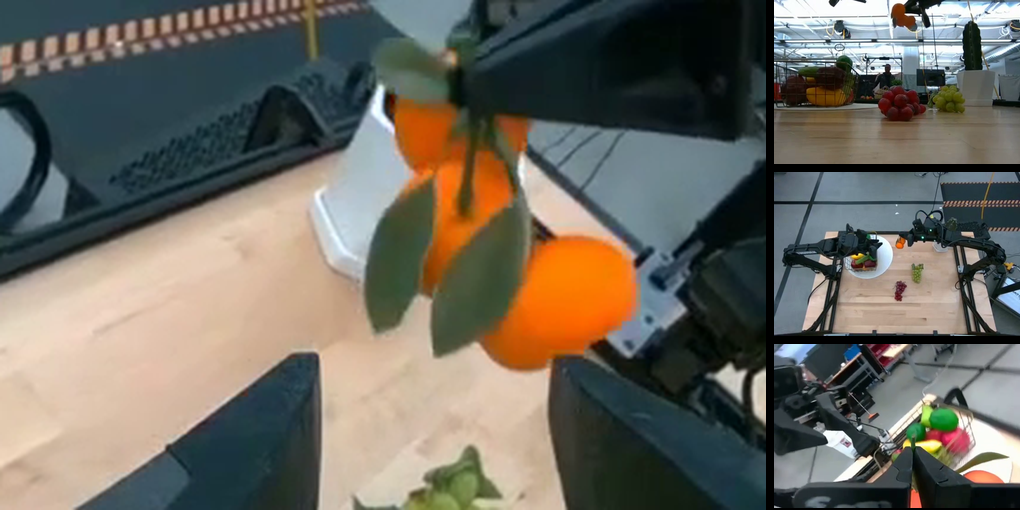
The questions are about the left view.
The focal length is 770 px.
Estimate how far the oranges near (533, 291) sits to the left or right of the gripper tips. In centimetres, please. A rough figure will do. Just about 3cm to the right.
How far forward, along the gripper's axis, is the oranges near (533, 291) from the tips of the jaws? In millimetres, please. Looks like 85mm.
